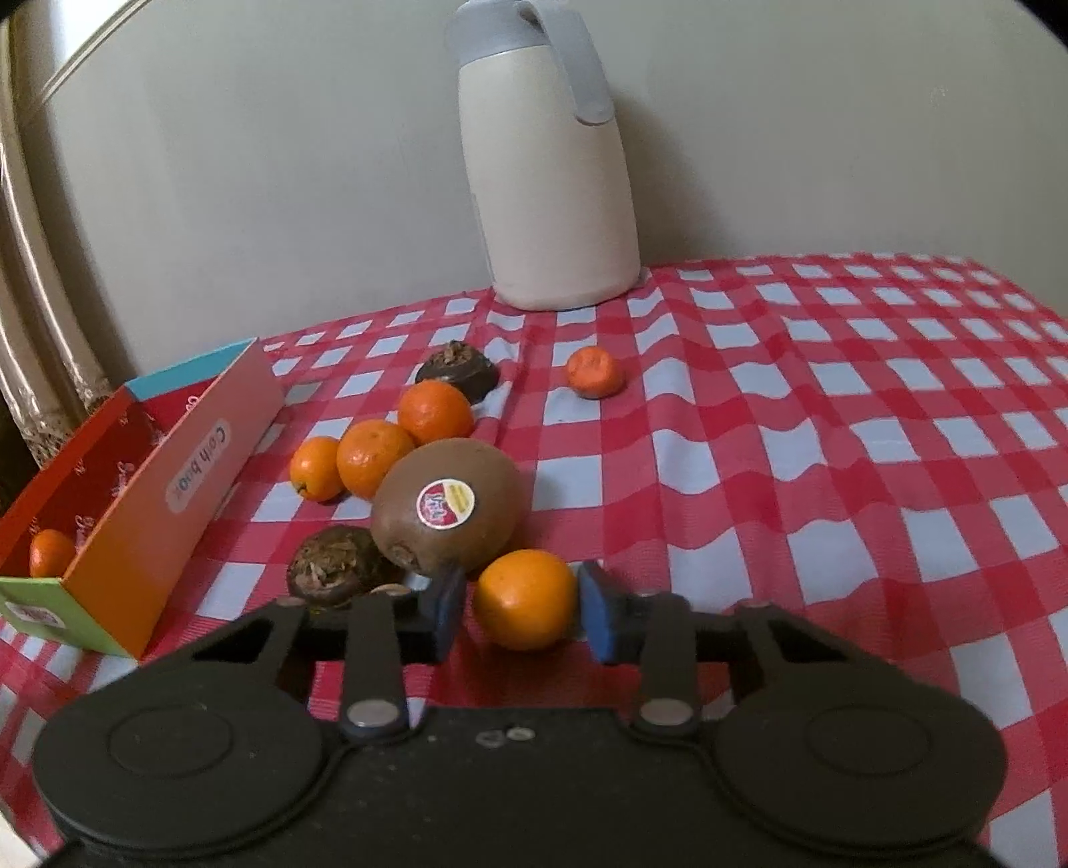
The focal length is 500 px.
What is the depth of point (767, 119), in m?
0.35
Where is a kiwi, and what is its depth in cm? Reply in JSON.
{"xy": [448, 511], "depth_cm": 15.7}
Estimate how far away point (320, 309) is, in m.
0.52
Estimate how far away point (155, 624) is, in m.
0.18
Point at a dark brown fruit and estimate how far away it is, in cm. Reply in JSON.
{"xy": [334, 566], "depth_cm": 16.2}
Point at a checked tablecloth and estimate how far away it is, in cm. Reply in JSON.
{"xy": [835, 435], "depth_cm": 18.9}
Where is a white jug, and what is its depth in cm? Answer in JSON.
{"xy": [548, 201], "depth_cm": 31.5}
